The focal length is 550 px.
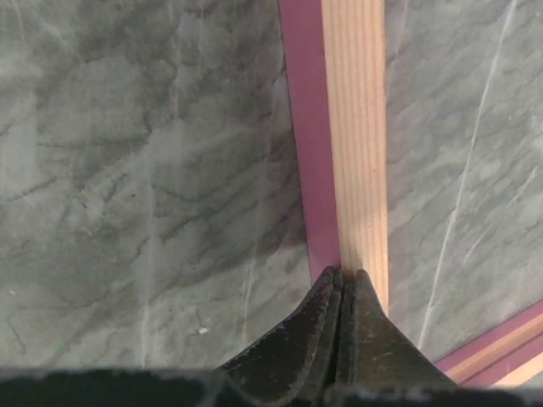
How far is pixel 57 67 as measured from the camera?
113mm

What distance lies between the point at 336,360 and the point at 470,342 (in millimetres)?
170

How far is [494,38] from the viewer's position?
0.157 m

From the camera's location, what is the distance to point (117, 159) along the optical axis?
0.416 feet

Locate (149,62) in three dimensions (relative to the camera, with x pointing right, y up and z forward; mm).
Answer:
(-25, 29, 120)

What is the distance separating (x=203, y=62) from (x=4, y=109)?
39 mm

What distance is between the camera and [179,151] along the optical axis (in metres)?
0.132

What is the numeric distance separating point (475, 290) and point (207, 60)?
0.149 m

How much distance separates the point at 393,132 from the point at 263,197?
0.141 feet

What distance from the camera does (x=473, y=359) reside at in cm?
23.3

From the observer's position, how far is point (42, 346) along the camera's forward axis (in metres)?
0.140

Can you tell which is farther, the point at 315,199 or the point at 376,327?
the point at 315,199

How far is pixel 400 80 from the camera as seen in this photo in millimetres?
149

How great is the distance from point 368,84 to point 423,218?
7.5cm

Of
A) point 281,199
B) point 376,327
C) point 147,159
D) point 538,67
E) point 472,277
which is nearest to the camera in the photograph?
point 376,327

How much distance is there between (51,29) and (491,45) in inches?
4.62

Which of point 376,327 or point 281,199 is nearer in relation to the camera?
point 376,327

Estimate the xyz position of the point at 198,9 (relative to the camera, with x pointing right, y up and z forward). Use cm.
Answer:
(-1.5, 4.0, 11.9)

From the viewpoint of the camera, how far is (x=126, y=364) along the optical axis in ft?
0.505

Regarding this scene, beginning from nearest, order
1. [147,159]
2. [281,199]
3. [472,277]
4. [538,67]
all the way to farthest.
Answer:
[147,159] < [281,199] < [538,67] < [472,277]

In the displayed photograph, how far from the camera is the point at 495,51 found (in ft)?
0.523

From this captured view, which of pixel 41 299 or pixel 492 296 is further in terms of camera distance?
pixel 492 296

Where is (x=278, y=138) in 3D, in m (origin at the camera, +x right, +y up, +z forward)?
(0.002, 0.016, 0.141)
